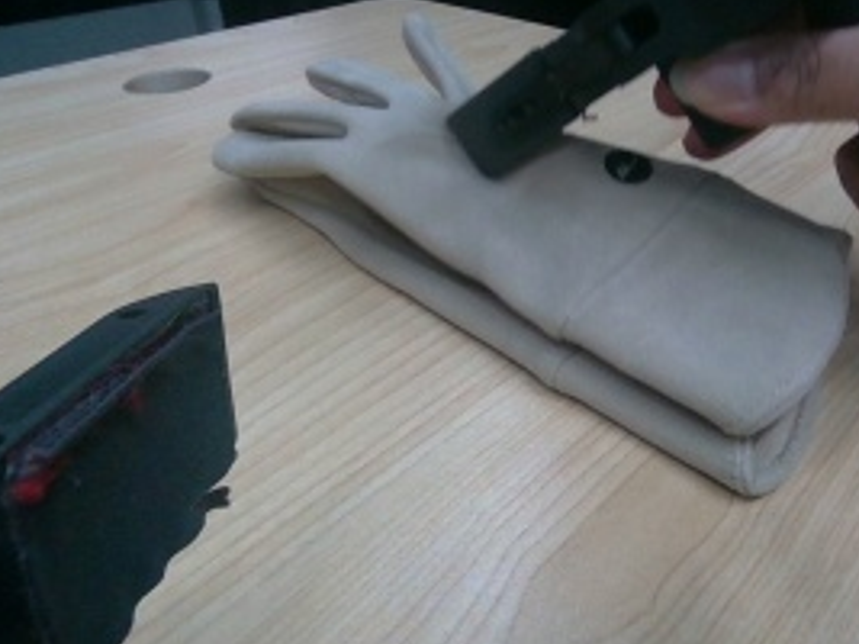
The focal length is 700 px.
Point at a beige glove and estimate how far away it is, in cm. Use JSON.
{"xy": [654, 288], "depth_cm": 18.1}
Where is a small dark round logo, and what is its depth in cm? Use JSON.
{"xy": [625, 165], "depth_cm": 20.3}
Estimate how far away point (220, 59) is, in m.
0.455
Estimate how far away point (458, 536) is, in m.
0.152
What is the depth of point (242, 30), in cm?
51.8
